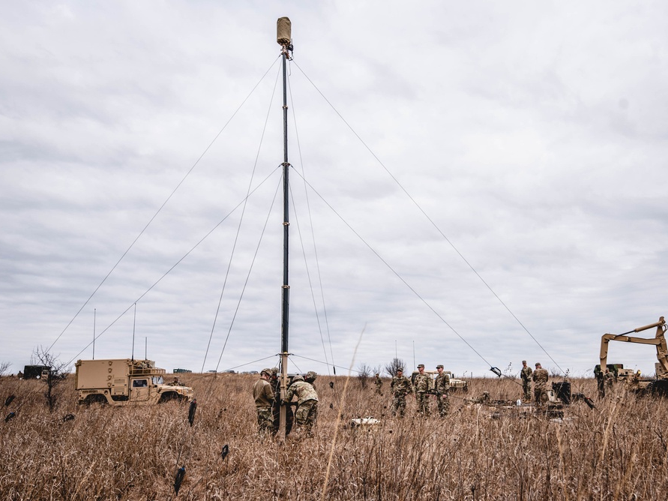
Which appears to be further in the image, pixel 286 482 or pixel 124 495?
pixel 124 495

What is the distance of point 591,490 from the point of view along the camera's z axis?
4392 mm

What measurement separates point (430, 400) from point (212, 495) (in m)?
15.2

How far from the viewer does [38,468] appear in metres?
6.60

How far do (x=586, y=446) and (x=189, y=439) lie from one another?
6920 mm

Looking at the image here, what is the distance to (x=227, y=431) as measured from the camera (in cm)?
1142

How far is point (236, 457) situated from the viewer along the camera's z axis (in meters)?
7.16

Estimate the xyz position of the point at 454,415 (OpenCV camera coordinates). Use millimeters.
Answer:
(1694, 2309, 7285)

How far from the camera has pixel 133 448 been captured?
27.2 feet

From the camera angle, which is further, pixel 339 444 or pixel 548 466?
pixel 339 444

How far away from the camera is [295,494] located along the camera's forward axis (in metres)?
4.90

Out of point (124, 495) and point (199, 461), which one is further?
point (199, 461)

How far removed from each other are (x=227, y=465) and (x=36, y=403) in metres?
15.4

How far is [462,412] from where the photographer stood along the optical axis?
8518mm

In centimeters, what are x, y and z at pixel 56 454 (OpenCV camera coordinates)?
(-383, 281, 726)

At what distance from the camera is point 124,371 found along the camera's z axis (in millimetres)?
19625

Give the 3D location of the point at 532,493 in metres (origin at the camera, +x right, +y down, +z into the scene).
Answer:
(1.67, 2.04, 4.35)

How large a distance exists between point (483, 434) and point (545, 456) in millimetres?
1016

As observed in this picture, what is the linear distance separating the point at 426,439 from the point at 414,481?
3.85 ft

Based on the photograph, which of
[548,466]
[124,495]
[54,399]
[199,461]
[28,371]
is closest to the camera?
[548,466]

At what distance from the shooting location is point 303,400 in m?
10.0

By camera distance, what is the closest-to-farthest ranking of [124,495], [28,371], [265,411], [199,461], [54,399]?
[124,495] < [199,461] < [265,411] < [54,399] < [28,371]

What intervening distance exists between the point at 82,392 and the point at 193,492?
15658 mm
